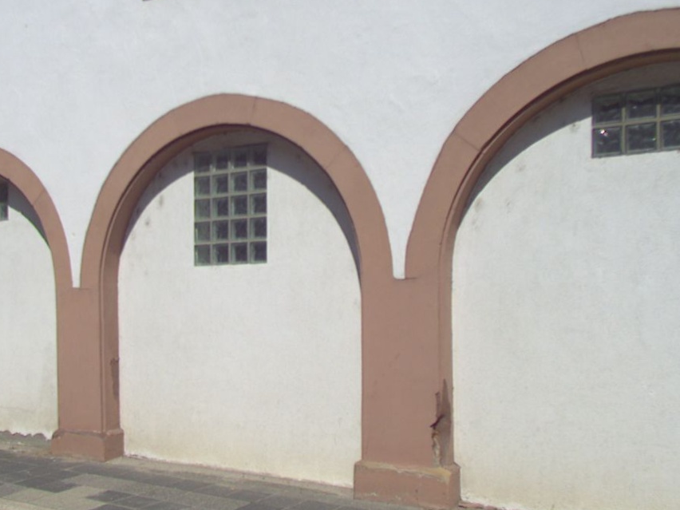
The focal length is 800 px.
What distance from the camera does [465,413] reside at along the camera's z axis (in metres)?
6.00

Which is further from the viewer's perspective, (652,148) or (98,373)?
(98,373)

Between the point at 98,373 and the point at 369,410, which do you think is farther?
the point at 98,373

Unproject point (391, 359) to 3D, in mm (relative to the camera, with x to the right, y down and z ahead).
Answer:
(371, 764, 6045)

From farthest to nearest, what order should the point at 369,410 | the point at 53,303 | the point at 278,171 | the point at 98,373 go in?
the point at 53,303, the point at 98,373, the point at 278,171, the point at 369,410

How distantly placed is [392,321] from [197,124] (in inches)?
95.9

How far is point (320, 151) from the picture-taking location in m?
6.40

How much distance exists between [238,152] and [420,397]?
2.70 m

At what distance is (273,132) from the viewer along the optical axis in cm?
683

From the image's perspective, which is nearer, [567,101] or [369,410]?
[567,101]

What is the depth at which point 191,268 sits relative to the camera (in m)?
7.18

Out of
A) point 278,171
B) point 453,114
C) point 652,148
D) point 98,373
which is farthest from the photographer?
point 98,373

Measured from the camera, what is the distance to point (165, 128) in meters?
7.07

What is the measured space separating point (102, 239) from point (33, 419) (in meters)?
2.16

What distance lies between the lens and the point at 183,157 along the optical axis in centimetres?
730

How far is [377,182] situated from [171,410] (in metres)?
2.86

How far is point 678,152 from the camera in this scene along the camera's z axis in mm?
5478

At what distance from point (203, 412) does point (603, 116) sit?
12.9 ft

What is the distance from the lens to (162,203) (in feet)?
24.1

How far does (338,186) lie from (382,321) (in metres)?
1.18

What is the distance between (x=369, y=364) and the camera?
6130mm

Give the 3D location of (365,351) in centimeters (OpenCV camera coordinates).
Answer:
(19, 75, 639)

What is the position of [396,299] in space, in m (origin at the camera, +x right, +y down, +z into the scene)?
(0.41, 0.33, 6.05)
